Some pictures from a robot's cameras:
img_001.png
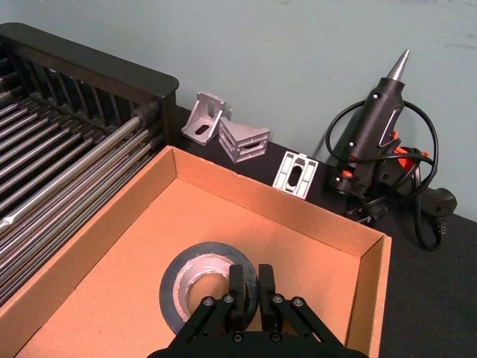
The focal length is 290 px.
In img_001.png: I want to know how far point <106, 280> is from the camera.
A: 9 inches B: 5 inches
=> A
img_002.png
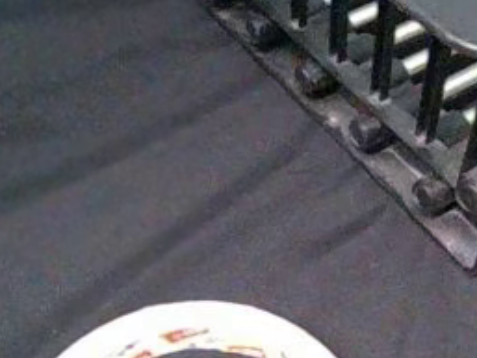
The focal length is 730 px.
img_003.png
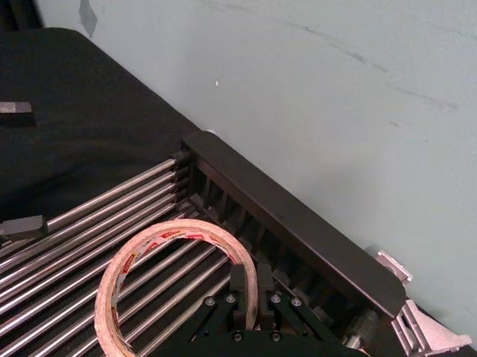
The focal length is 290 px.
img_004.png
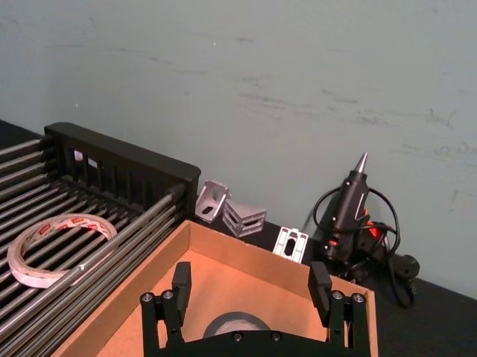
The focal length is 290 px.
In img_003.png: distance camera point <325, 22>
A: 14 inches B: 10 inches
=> B
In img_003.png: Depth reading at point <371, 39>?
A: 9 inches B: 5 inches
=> A
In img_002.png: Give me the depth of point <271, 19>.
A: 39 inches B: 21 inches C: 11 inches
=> C
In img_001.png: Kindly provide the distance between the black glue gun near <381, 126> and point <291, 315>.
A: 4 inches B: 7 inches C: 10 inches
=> B
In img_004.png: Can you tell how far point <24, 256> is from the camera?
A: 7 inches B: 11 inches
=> B
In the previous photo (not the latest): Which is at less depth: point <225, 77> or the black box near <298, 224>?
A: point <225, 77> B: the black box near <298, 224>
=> B
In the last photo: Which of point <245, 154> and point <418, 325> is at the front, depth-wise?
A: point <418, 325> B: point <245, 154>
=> A
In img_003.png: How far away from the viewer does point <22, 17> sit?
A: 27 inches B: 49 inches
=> A
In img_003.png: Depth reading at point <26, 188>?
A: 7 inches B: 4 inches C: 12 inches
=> C
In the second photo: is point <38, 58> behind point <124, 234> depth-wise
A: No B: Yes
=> B
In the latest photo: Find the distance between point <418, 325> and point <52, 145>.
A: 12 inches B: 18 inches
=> B
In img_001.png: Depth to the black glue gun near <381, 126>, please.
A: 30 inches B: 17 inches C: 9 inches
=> C
